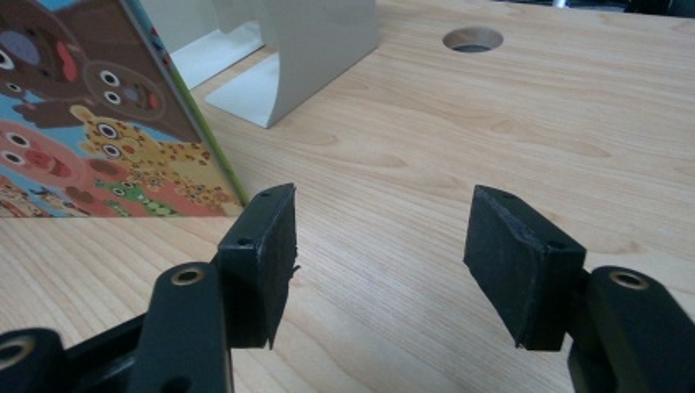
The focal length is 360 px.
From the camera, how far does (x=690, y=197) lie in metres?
0.169

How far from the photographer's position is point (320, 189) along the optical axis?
0.207 metres

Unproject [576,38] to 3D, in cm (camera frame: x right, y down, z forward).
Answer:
(18.2, -12.5, 28.0)

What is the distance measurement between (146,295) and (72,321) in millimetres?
36

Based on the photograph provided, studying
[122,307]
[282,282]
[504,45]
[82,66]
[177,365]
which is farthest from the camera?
[504,45]

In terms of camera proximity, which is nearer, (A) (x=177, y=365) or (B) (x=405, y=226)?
(A) (x=177, y=365)

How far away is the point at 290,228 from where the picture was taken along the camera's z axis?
3.67 inches

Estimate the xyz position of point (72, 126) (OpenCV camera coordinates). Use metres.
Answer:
(-0.132, -0.033, 0.170)

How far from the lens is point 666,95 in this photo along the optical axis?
0.719 ft

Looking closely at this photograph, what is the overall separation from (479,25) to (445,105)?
12.9 centimetres

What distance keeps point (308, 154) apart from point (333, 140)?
0.064 feet

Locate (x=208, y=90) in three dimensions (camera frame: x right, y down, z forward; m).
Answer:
(-0.118, -0.090, 0.303)

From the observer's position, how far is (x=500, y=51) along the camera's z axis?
0.282 metres

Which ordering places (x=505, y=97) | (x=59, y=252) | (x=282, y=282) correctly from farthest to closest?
1. (x=505, y=97)
2. (x=59, y=252)
3. (x=282, y=282)

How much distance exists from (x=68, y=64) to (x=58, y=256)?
114 mm

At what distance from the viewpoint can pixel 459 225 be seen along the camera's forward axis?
0.579 feet

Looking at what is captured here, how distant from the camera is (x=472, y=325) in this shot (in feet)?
0.471

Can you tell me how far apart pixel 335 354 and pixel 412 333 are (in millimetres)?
32

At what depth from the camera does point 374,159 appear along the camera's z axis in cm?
21.7

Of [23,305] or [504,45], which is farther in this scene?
[504,45]

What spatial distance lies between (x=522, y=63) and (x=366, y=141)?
14.1 centimetres

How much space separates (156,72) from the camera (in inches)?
5.71
